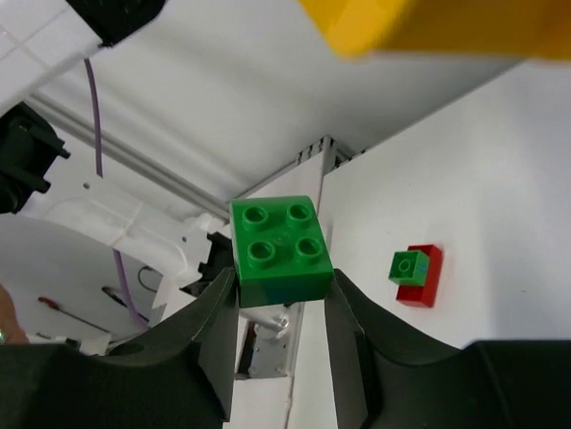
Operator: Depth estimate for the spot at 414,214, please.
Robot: about 46.2 centimetres
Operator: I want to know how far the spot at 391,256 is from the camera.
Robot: about 45.8 centimetres
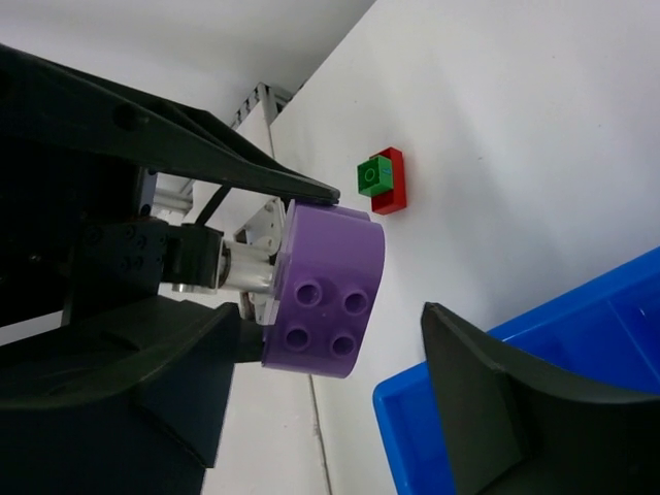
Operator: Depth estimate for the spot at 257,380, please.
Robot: about 56.4 centimetres
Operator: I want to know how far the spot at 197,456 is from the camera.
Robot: about 10.0 centimetres
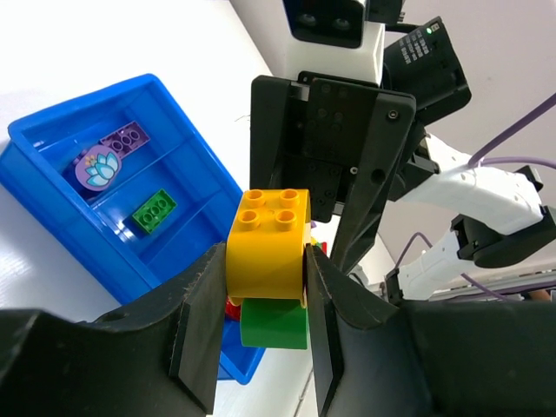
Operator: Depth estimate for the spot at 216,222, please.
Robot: about 52.2 centimetres
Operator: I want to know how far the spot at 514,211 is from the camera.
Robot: about 38.8 centimetres
